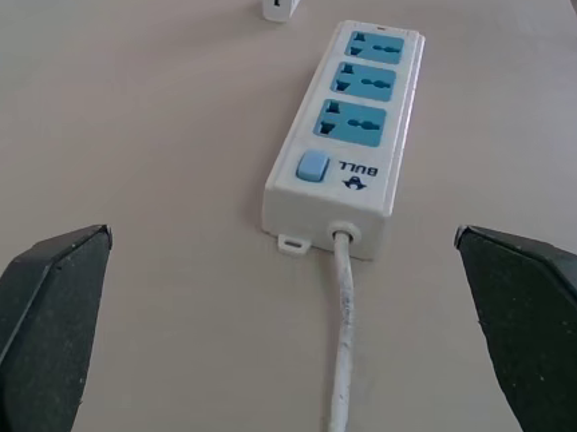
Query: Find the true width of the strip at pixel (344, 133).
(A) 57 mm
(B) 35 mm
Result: (A) 57 mm
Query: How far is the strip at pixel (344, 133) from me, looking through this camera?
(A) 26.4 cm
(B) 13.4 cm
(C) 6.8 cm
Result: (A) 26.4 cm
